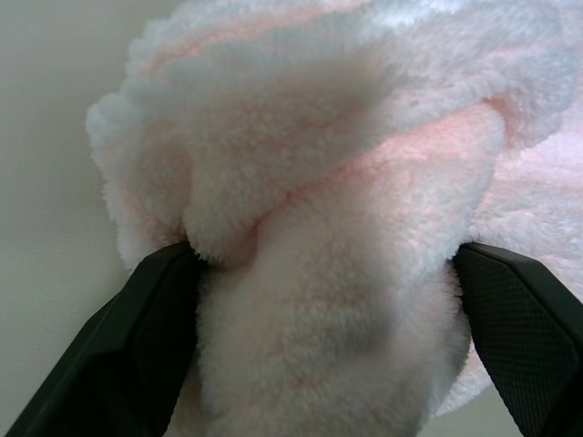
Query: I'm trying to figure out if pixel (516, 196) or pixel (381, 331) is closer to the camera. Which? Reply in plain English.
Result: Out of pixel (516, 196) and pixel (381, 331), closest to the camera is pixel (381, 331).
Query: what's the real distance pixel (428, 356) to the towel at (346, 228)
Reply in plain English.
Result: A string stretched from pixel (428, 356) to the towel at (346, 228) would measure 35 mm.
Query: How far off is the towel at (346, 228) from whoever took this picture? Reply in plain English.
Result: Seen from the camera, the towel at (346, 228) lies at a depth of 67 mm.
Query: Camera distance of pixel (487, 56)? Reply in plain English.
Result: Looking through the camera, pixel (487, 56) is about 71 mm away.
